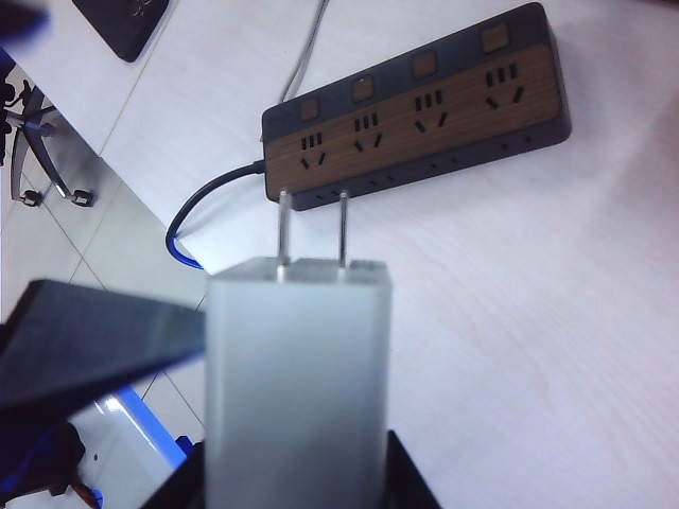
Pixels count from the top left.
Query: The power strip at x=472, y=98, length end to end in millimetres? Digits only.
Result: 195
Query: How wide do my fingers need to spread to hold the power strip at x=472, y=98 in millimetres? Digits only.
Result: 76
